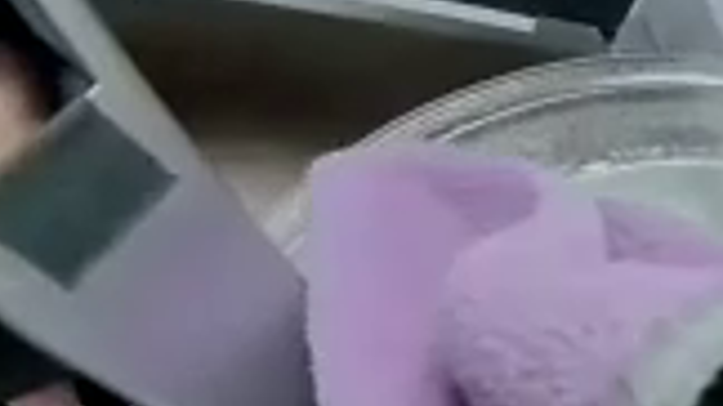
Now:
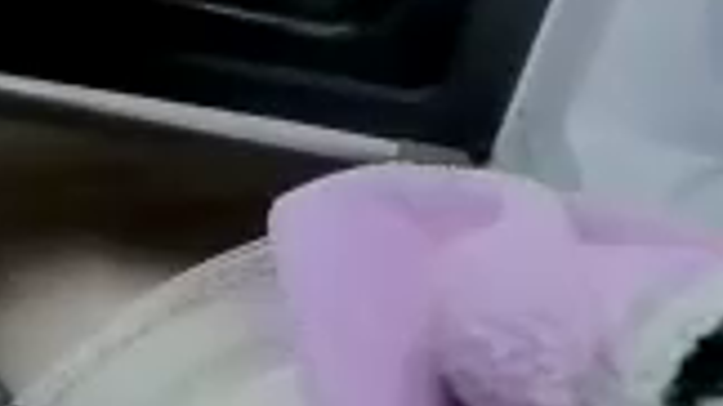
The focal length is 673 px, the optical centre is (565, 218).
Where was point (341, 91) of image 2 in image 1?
out of view
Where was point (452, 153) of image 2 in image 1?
[577, 42]
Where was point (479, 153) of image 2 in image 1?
[610, 31]
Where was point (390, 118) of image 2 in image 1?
out of view
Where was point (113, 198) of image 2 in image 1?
[269, 76]
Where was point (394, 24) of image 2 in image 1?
out of view
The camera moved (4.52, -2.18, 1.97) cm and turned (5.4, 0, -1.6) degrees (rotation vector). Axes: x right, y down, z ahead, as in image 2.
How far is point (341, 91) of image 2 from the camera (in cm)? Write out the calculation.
In image 1: out of view, so can't triangulate
Depth by eye ≈ 19.0 cm
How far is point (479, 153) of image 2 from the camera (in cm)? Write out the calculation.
In image 1: (610, 31)
Lens distortion: small
Without the rotation = (610, 31) rotated by (-5.4, 0, 1.6) degrees = (613, 99)
Parallax in x = 613 − 479 = 134 px
Pixels from centre = 613 − 565 = 48 px
Depth = (focal length × move right − pixels from centre × move ahead) ÷ parallax = (673 × 4.52 − 48 × 1.97) ÷ 134 = (3041.96 − 94.56) ÷ 134 = 2947.4 ÷ 134 = 22.0 cm
